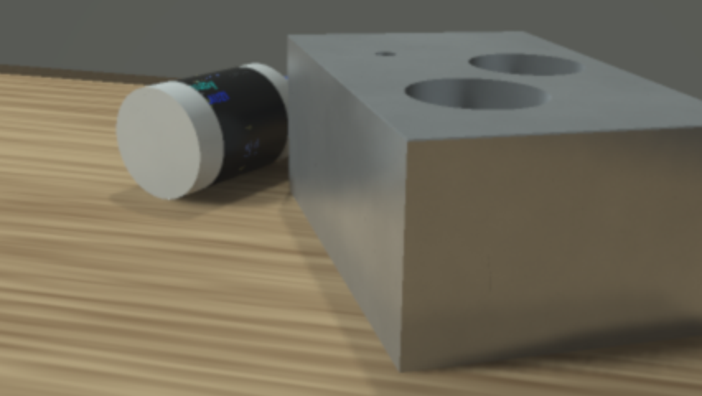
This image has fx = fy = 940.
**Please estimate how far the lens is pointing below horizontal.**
19 degrees.

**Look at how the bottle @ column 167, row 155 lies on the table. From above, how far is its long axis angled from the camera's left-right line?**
56 degrees.

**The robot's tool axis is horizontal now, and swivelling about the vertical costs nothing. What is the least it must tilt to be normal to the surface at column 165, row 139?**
0 degrees.

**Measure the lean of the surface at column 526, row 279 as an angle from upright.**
0 degrees.

